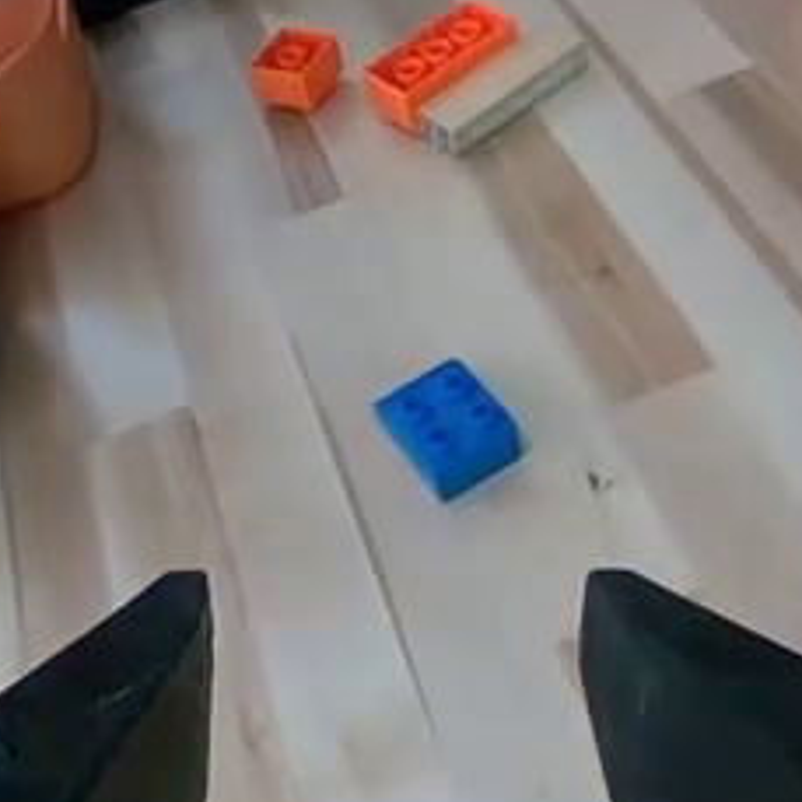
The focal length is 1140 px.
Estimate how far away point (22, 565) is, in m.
0.414
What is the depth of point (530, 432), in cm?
39.1
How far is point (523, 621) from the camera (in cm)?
35.0
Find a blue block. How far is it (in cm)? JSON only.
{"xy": [446, 422], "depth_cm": 38.2}
